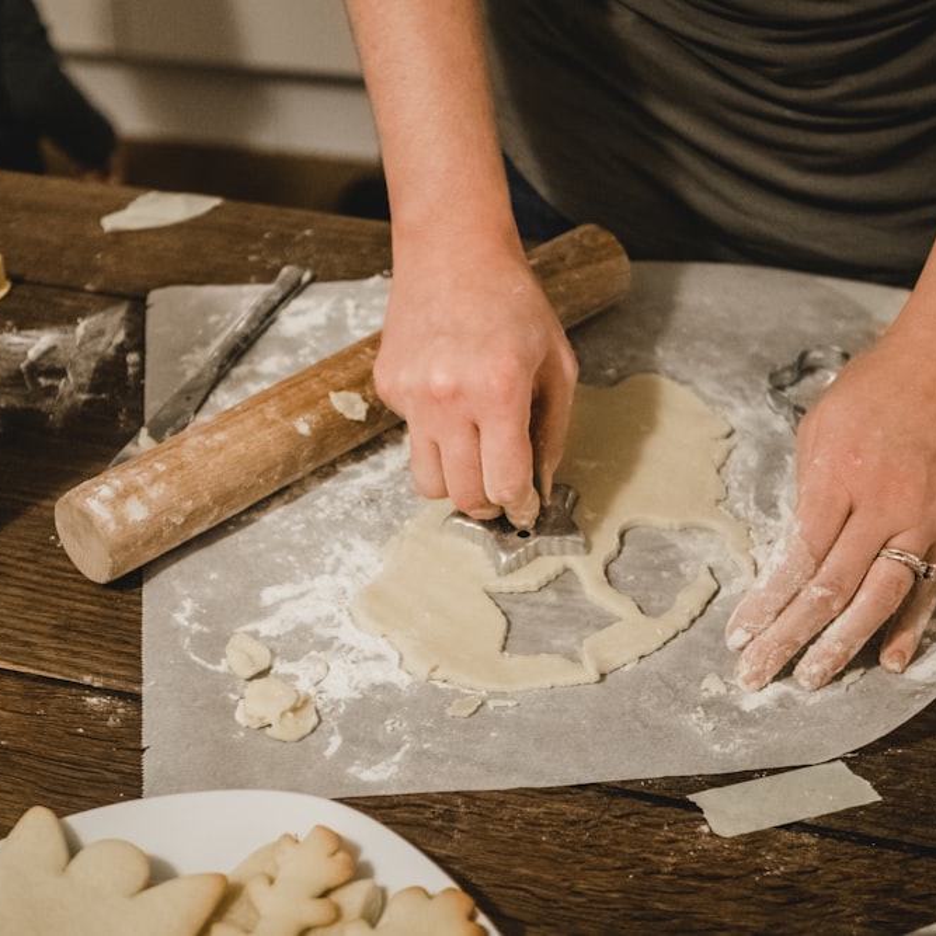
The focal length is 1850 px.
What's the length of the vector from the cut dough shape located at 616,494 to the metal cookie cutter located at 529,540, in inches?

2.3in

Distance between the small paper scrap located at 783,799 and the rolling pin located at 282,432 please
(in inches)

10.3in

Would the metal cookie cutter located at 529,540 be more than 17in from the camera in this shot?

yes

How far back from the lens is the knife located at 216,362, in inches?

34.7in

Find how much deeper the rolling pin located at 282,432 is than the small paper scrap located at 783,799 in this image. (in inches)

4.7in

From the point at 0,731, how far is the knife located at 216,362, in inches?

9.8in

